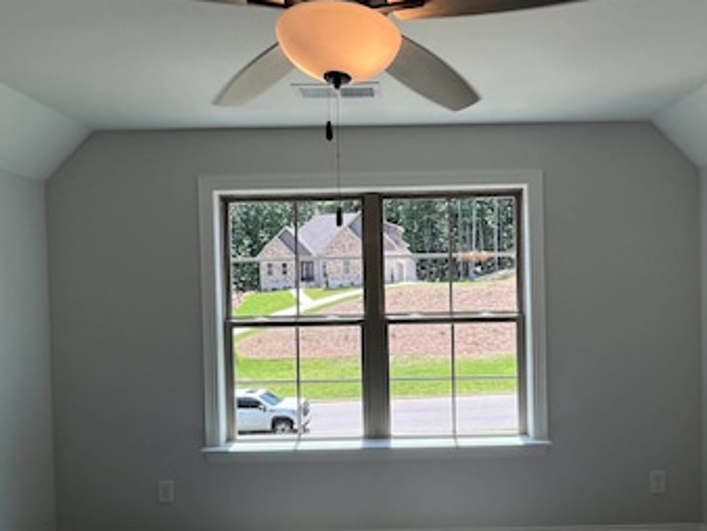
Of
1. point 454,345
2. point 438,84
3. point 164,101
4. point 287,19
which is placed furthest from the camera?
point 454,345

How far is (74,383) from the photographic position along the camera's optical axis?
134 inches

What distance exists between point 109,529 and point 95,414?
652 millimetres

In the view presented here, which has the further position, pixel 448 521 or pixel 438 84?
pixel 448 521

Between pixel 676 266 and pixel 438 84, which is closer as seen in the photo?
pixel 438 84

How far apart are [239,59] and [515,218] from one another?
1809 millimetres

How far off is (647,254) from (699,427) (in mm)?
1012

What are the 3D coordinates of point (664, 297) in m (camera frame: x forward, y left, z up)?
(3.17, -1.73, -0.18)

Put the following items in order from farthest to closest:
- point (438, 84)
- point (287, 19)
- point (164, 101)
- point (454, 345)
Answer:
1. point (454, 345)
2. point (164, 101)
3. point (438, 84)
4. point (287, 19)

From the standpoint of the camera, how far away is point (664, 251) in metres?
3.19

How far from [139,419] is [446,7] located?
2856 mm

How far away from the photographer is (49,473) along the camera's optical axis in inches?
132

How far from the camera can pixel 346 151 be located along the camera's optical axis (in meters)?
3.36

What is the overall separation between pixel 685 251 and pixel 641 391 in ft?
2.67

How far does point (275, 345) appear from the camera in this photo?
3.50 meters

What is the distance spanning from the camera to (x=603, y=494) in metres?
3.14

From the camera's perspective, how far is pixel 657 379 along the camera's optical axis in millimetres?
3150

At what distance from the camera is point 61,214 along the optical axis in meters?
3.44

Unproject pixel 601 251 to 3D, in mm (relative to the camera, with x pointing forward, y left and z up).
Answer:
(3219, -1388, 69)

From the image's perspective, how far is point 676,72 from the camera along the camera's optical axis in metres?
2.48

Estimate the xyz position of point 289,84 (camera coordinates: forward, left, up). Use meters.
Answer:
(2.67, 0.26, 0.78)

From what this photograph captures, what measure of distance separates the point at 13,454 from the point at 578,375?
2997 mm
